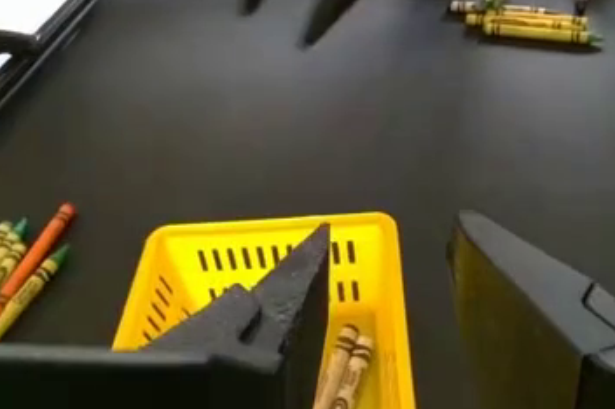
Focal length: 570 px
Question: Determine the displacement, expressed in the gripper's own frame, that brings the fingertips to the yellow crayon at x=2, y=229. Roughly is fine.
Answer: 8in left, 4in down, 8in forward

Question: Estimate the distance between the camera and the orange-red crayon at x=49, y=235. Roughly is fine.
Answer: 13in

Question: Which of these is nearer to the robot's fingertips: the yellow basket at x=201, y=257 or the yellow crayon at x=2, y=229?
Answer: the yellow basket

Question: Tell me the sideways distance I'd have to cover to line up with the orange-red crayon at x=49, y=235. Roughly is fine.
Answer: 7in left

